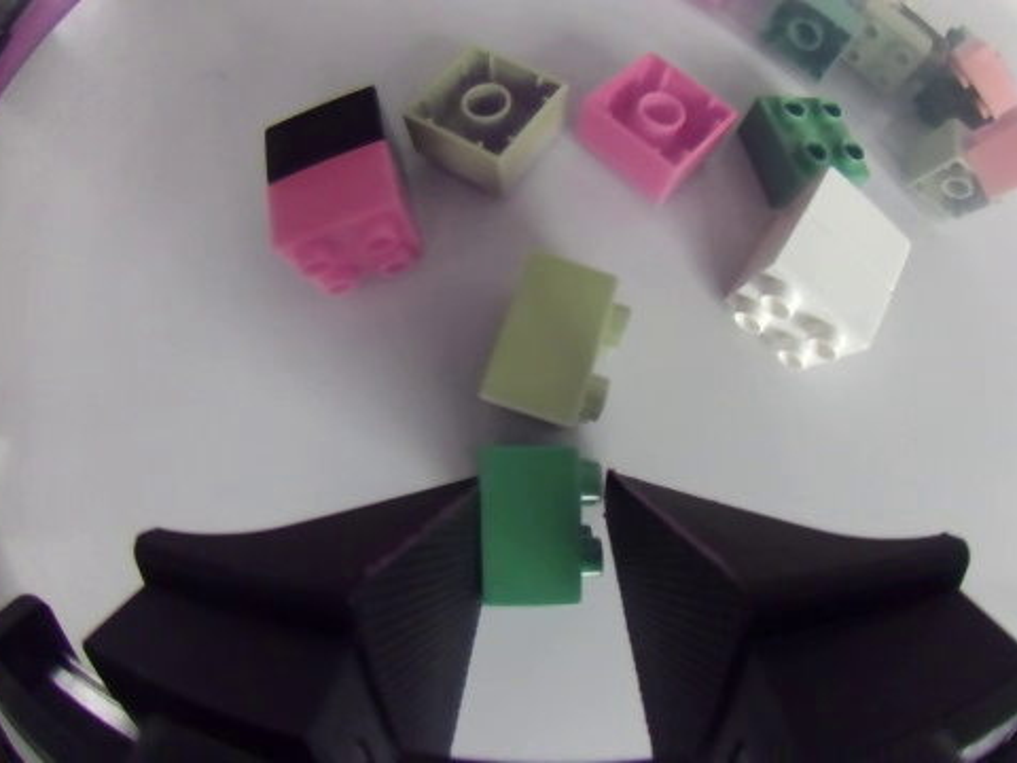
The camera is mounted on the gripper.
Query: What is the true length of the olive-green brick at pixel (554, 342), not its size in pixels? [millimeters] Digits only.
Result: 31
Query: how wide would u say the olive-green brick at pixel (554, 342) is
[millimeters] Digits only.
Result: 20
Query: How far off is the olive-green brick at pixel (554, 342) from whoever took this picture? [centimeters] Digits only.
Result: 9.2
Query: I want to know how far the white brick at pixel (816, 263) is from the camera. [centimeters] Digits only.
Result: 10.0
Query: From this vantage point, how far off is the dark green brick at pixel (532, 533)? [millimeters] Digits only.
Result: 86
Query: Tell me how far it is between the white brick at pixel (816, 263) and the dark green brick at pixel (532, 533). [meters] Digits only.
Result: 0.086
